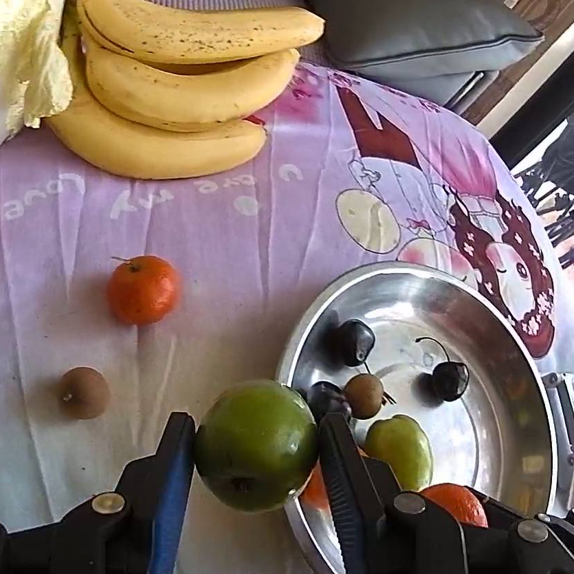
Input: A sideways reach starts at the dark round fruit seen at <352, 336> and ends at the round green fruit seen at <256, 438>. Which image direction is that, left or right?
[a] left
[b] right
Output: a
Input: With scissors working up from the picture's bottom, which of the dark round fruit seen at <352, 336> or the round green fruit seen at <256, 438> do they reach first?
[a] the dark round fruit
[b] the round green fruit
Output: b
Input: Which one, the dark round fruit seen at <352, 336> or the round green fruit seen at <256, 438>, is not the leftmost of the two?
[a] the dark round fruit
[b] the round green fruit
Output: a
